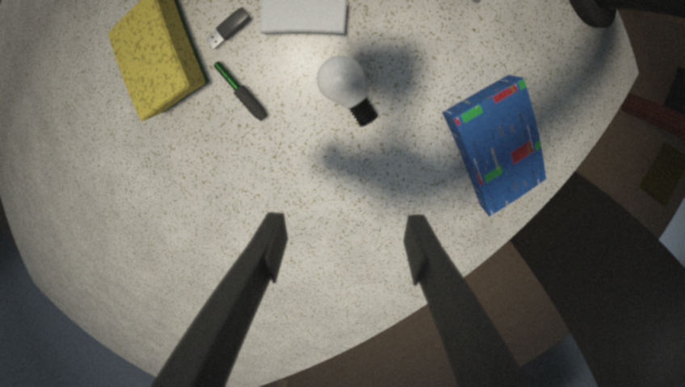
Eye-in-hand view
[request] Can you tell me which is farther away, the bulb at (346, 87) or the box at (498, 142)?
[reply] the box
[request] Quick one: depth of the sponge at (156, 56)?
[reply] 13cm
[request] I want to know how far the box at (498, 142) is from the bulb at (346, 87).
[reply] 13cm
